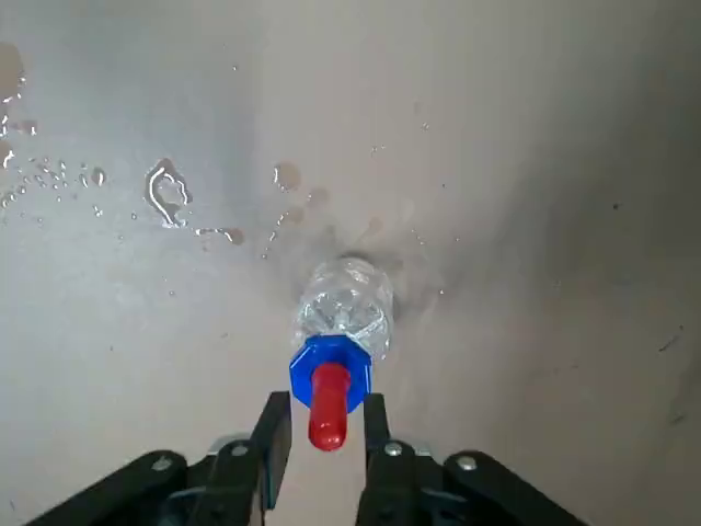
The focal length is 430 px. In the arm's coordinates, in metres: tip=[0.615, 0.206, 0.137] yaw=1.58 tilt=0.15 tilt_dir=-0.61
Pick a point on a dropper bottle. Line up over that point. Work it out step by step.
Dropper bottle: pixel (341, 313)
Spot straight below the gripper: (328, 413)
Offset right in the picture ≈ -0.004 m
Offset up in the picture ≈ 0.012 m
Picture right, in the arm's axes = (cos(yaw), sin(yaw)) = (cos(1.58), sin(1.58)) = (-0.009, 1.000)
Picture up, in the arm's axes = (-sin(yaw), cos(yaw)) = (-1.000, -0.009)
Move = offset right * picture right + offset up * picture up = -0.004 * (-0.009, 1.000) + 0.012 * (-1.000, -0.009) = (-0.012, -0.004) m
New position = tip + move = (0.615, 0.206) + (-0.012, -0.004) = (0.603, 0.202) m
Distance to move = sqrt((-0.012)^2 + (-0.004)^2) = 0.013 m
Lined up before moving (within 0.02 m)? 0.013 < 0.02, so yes
